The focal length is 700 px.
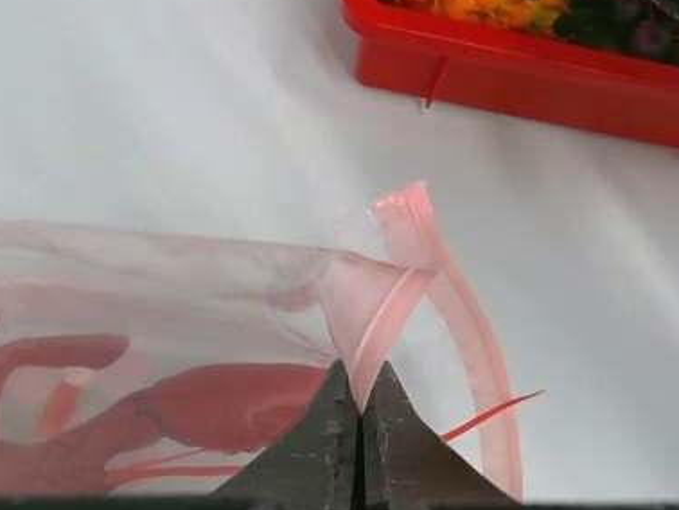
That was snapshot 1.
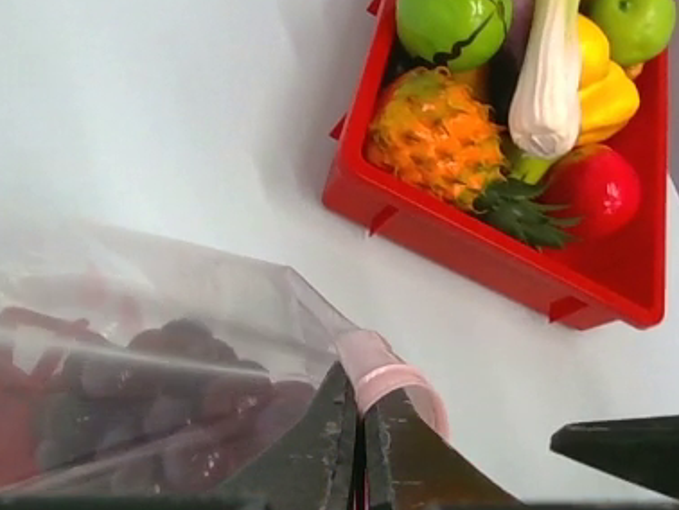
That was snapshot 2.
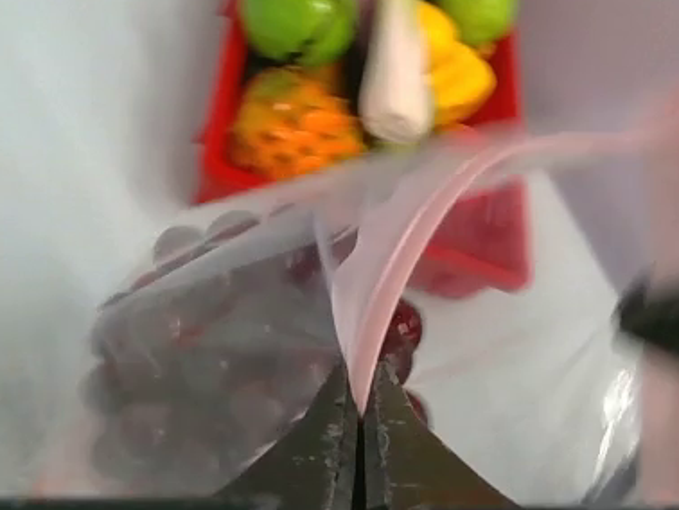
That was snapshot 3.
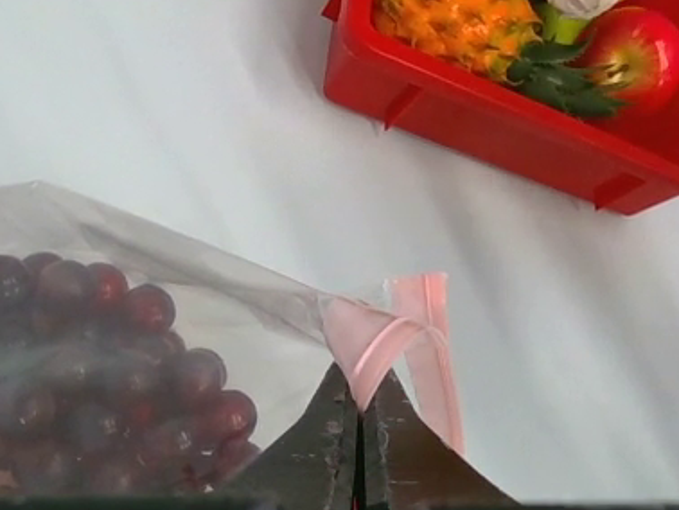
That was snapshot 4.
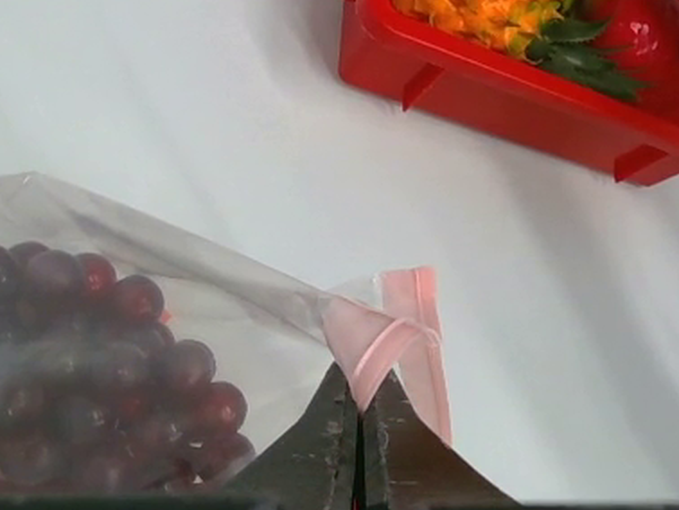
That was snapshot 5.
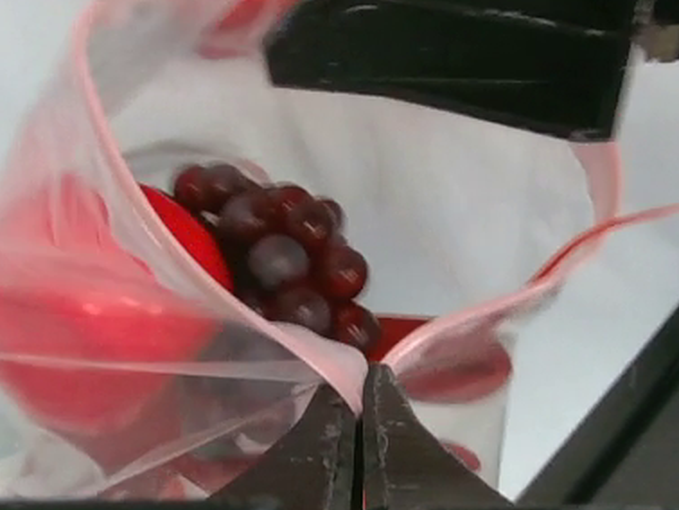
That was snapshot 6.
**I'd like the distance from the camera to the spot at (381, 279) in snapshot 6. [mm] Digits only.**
436

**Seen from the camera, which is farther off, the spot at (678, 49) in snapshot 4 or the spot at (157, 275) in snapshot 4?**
spot at (678, 49) in snapshot 4

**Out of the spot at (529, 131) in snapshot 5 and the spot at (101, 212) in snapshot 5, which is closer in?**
spot at (101, 212) in snapshot 5

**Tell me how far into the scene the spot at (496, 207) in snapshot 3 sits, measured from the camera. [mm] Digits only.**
597

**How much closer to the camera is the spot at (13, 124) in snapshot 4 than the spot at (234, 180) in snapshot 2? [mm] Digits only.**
147

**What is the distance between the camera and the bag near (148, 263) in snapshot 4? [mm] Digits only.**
344

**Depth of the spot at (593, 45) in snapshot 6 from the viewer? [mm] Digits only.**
167

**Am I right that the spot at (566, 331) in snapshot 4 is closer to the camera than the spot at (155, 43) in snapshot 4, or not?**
nope

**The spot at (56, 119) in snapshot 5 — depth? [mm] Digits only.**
339

